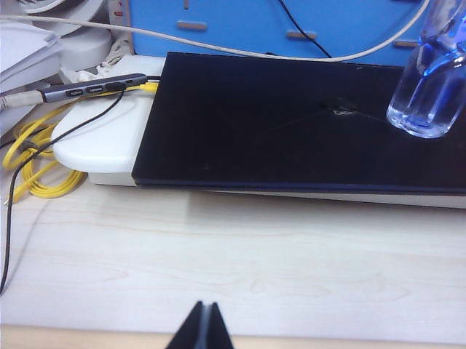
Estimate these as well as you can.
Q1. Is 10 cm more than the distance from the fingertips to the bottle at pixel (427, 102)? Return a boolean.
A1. false

